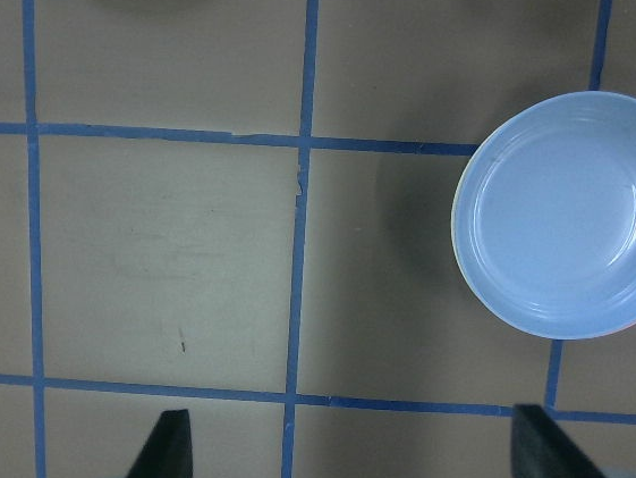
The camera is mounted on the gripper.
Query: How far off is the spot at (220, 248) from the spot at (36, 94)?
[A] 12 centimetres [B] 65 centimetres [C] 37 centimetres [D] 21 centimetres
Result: D
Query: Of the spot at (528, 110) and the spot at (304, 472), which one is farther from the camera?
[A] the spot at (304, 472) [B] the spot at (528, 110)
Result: A
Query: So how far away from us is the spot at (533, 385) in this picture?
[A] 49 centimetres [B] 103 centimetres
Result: A
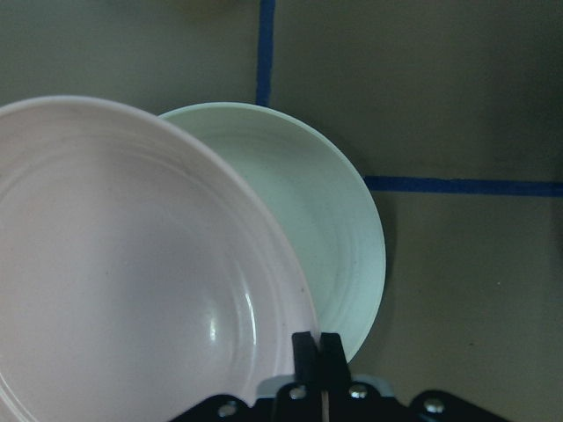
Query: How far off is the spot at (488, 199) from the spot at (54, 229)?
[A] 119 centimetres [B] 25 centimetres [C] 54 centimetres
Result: B
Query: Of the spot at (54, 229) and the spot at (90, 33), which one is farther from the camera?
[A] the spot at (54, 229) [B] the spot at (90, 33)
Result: B
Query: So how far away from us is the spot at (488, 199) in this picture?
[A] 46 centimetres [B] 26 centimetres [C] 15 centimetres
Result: B
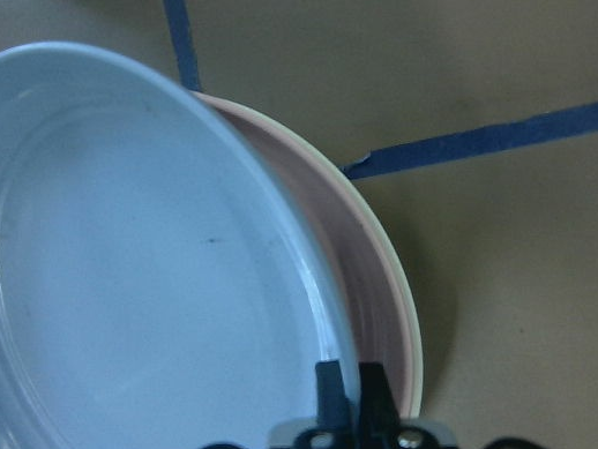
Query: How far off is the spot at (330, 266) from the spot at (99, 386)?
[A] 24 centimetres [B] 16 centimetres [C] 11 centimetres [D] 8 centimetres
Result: C
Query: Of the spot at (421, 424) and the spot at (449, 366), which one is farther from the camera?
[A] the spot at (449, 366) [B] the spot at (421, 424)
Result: A
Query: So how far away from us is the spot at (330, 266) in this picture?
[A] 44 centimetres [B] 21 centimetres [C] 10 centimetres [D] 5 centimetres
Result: B
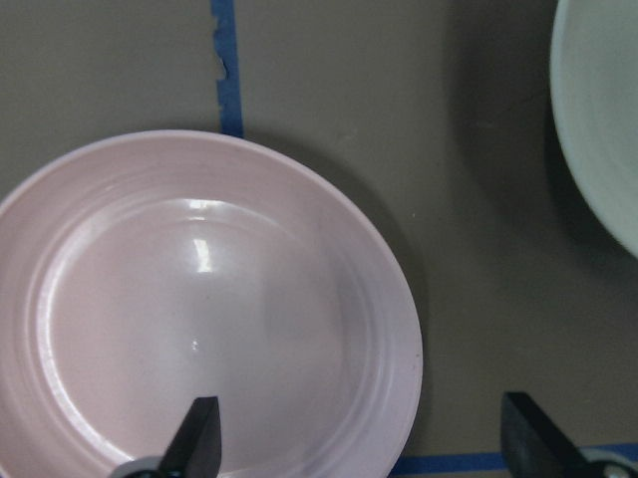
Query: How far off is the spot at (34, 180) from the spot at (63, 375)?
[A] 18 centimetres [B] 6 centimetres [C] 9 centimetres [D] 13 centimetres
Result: C
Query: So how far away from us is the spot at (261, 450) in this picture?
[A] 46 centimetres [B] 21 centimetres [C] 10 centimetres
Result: B
